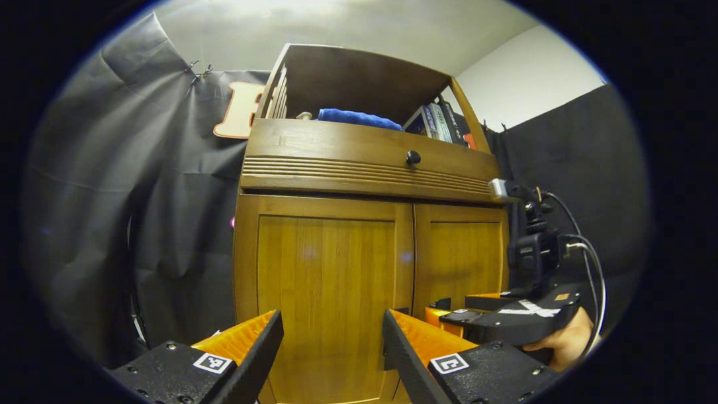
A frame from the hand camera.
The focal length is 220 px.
(1) Give me the depth of the spot at (288, 146). (Unit: inches) Answer in JSON.
Solution: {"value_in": 11.9}
(2) Camera distance of the blue cloth at pixel (359, 118) in inches? Answer in JSON.
Solution: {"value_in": 14.8}
(3) What is the Euclidean distance between the blue cloth at pixel (359, 118) and the dark knob at pixel (413, 157) in inches? Answer in JSON.
Solution: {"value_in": 5.4}
(4) Check: the dark knob at pixel (413, 157) nearer than 10 inches to camera? Answer in JSON.
Solution: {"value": false}
